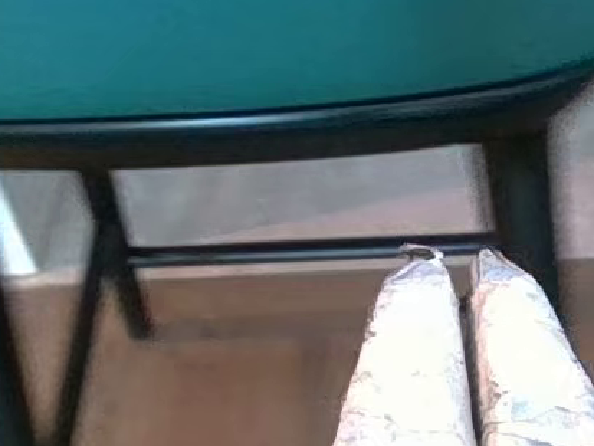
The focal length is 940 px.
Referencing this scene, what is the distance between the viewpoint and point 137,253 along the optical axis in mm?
918

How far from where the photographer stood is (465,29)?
12.25 inches

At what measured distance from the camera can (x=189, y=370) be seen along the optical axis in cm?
98.9

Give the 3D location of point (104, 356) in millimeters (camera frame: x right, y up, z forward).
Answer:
(-203, -145, 1018)

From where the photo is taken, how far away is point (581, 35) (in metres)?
0.330

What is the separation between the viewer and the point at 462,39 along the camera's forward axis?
0.315 m

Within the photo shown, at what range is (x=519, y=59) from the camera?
1.078 feet

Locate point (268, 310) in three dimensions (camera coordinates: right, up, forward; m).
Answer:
(-0.027, -0.098, 1.040)

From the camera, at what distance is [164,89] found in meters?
0.329

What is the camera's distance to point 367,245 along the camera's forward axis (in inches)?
35.66

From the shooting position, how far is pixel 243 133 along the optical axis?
0.346 meters

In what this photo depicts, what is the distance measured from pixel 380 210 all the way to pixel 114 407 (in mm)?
396

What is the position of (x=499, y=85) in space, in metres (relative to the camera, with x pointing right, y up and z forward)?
(0.075, 0.049, 0.340)
